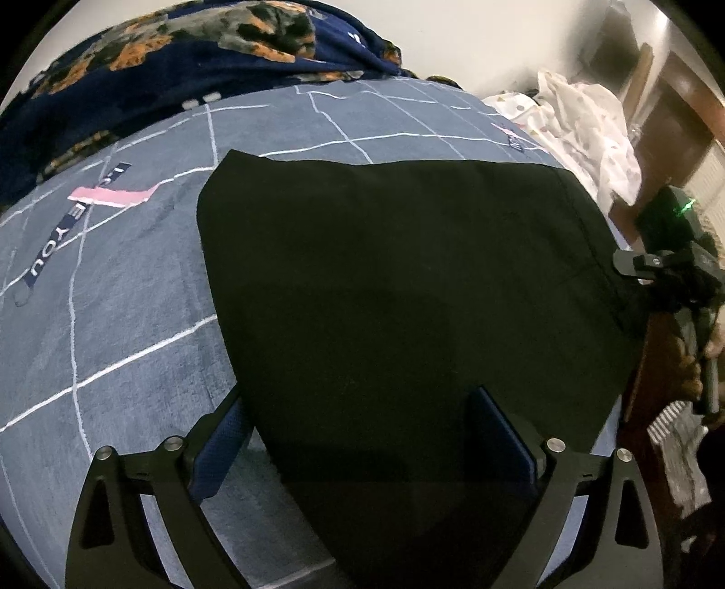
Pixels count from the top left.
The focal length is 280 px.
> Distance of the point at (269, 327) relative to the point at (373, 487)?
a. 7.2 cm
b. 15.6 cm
a.
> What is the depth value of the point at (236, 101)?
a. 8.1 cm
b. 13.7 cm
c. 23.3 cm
c.
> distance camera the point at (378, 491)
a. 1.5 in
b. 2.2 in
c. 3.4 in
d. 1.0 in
c.
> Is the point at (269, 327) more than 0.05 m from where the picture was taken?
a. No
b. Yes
b.
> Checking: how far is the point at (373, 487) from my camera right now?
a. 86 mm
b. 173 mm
a.
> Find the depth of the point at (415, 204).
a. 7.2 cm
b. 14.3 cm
b.
